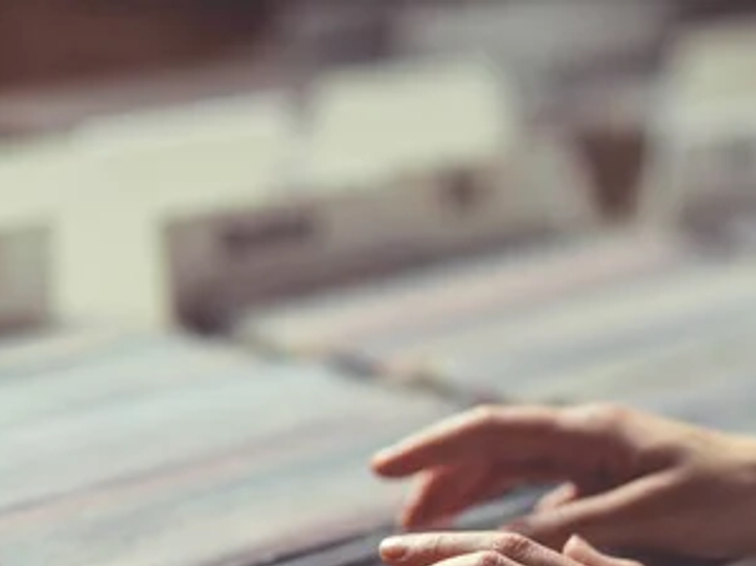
Query: Along whichever side is longest, how long is the white divider card at (367, 228)?
A) 0.3 m B) 0.5 m C) 0.2 m
Result: A)
Query: depth from camera for the white divider card at (367, 228)
A) 0.4 m B) 0.2 m C) 1.7 m D) 0.8 m
Result: C)
